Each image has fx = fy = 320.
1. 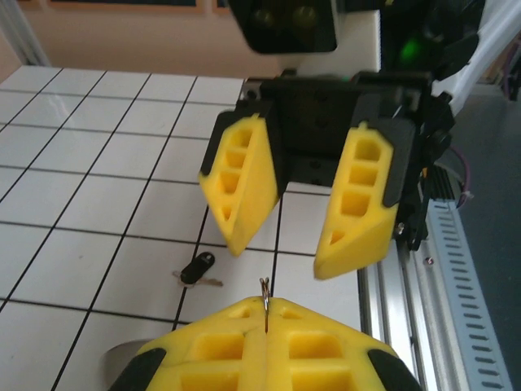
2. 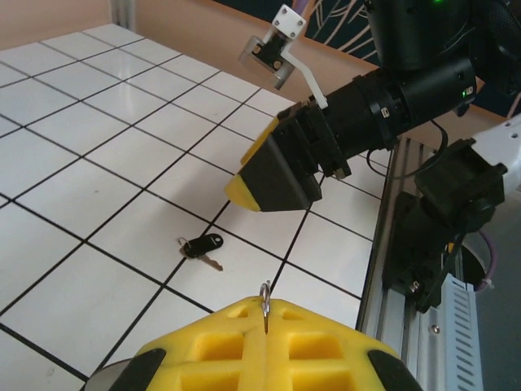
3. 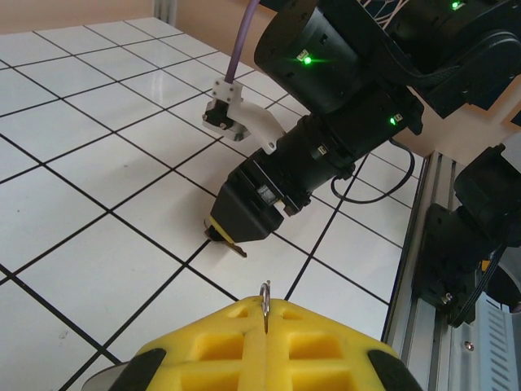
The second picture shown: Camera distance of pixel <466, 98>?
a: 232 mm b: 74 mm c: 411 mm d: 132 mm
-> a: 232 mm
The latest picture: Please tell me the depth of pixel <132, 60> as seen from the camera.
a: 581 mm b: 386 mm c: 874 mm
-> a: 581 mm
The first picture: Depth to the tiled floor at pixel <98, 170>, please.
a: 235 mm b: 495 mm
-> b: 495 mm
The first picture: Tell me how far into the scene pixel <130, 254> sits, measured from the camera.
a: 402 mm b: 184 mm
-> a: 402 mm
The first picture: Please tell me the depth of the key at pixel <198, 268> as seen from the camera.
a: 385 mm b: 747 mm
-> a: 385 mm
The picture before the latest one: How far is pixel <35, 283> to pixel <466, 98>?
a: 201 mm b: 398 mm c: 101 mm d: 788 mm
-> b: 398 mm
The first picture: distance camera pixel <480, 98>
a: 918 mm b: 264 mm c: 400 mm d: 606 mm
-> d: 606 mm
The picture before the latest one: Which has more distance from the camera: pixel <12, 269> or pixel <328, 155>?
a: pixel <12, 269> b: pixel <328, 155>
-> a: pixel <12, 269>
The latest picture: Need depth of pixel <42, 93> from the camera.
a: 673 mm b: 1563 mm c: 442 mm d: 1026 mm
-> c: 442 mm
